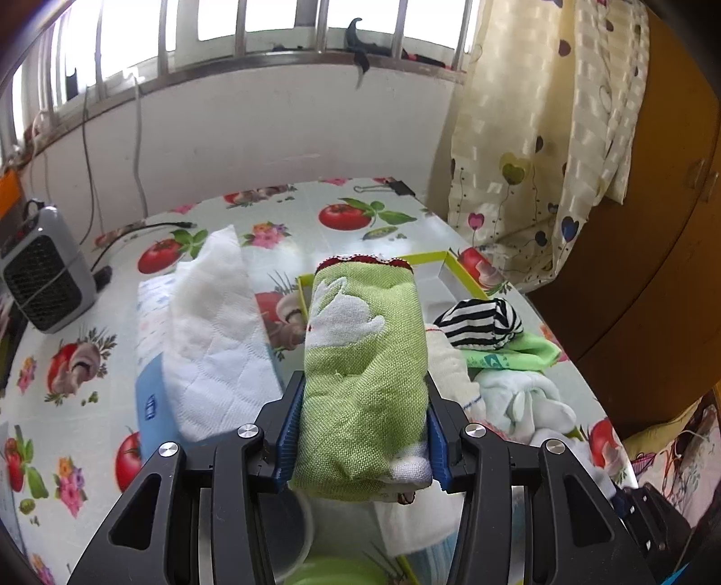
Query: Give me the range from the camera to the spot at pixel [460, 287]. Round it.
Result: 25cm
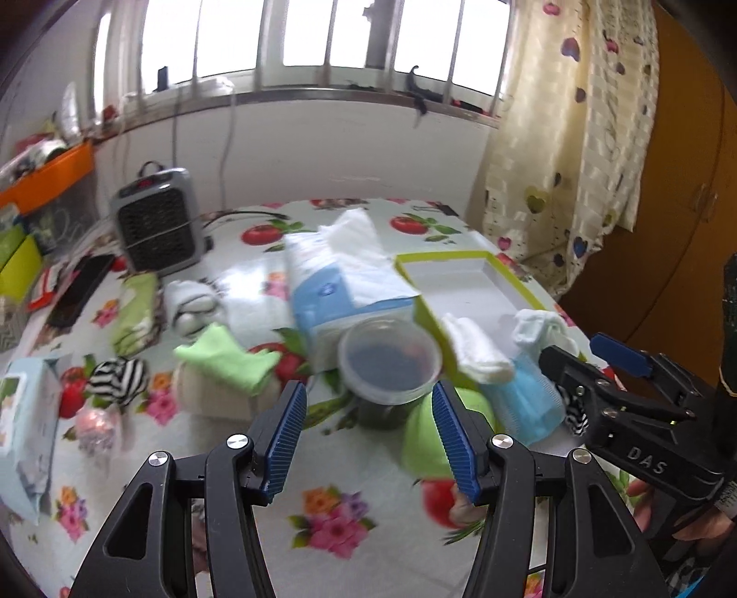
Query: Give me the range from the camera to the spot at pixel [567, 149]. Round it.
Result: 46cm
